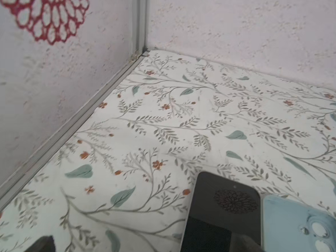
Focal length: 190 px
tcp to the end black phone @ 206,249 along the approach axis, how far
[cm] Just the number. 5.1
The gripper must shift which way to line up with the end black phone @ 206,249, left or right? right
